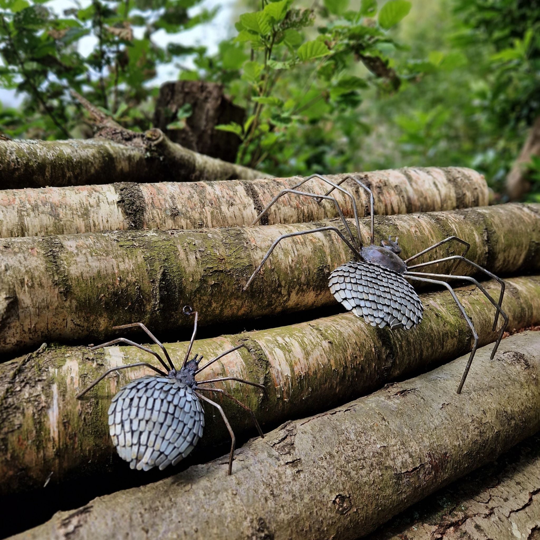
Q1. depth from camera for the spider sculpture abdomen @ (376, 295)
(in cm)
A1. Looks like 56.4 cm.

Q2. how far away is the bent wire leg @ (464, 315) from the camera in this shot
(in cm)
A2. Approximately 63.4 cm.

Q3. What's the straight distance from the spot at (298, 258) over to the spider sculpture abdomen @ (376, 295), in cm?
A3. Looks like 12.4 cm.

Q4. Looking from the camera, how much further away is the spot at (117, 191) than the spot at (337, 284), in cm?
A4. Looks like 9.1 cm.

Q5. Give the depth of the metal spider sculpture @ (386, 274) relative to the camera. (in cm)
A5. 60.2 cm from the camera.

